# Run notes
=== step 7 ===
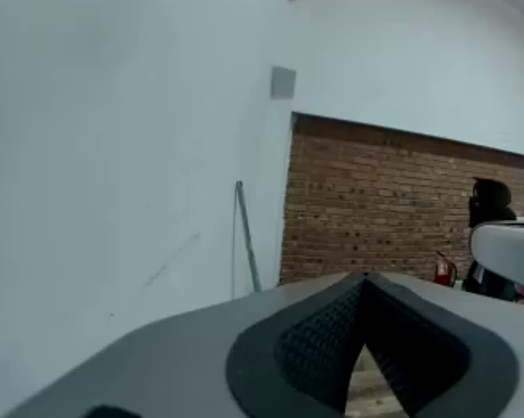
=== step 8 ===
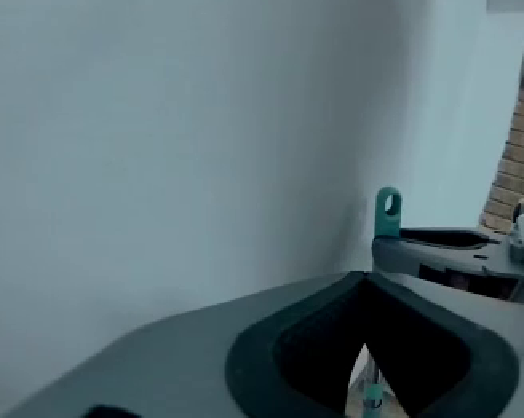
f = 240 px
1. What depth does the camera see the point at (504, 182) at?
about 0.58 metres
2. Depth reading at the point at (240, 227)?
about 0.11 metres
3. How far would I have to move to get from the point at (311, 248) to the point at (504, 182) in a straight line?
about 0.93 metres
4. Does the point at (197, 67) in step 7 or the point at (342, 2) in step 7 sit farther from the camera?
the point at (342, 2) in step 7
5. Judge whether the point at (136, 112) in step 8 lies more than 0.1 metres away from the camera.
no
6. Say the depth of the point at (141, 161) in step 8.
about 0.07 metres
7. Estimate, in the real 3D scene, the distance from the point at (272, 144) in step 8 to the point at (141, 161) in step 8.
about 0.05 metres
